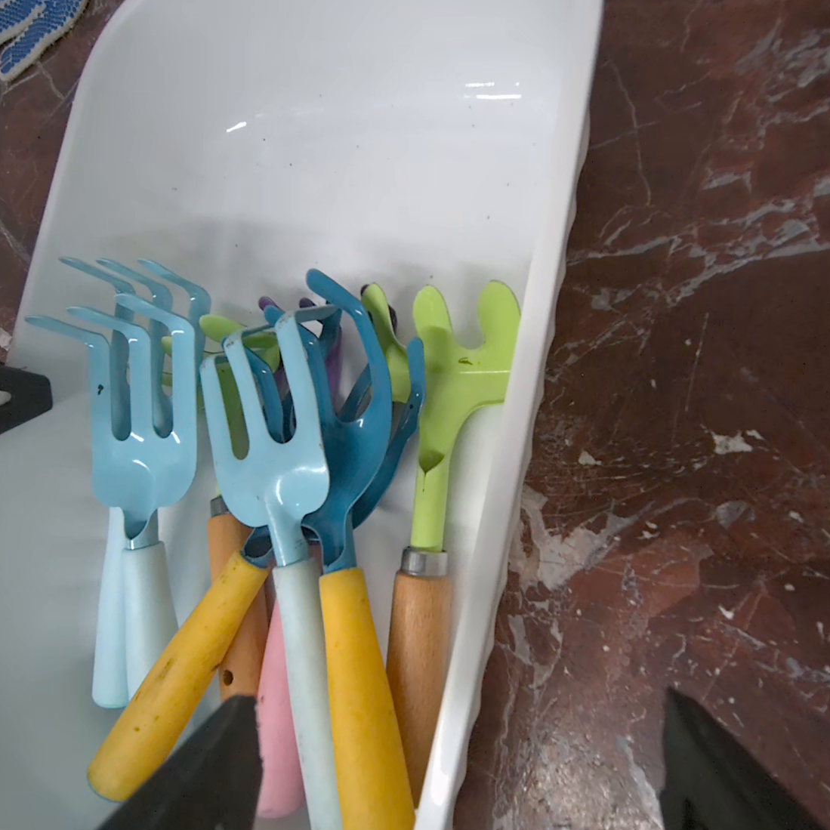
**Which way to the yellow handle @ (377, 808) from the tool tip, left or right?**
left

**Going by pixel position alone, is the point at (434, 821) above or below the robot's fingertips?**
below

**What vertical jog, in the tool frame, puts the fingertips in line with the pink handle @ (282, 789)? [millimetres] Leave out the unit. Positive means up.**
-127

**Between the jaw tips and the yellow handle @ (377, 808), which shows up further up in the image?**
the jaw tips

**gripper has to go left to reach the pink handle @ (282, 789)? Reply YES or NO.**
YES

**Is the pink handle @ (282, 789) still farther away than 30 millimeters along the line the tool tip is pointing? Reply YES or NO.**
YES

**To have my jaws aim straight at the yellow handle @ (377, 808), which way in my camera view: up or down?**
down

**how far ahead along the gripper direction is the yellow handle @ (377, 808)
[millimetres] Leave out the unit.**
33

